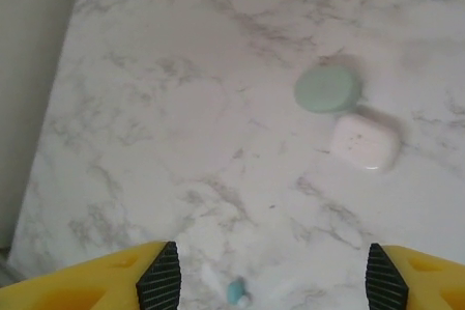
Which sits closer to the camera, the teal earbud at (x=237, y=292) or the white case at (x=365, y=141), in this frame?
white case
How big is the pale green case at (x=328, y=88) along its longest side? Measure in cm.
6.3
how wide the pale green case at (x=328, y=88) is? Measure in cm.
4.4
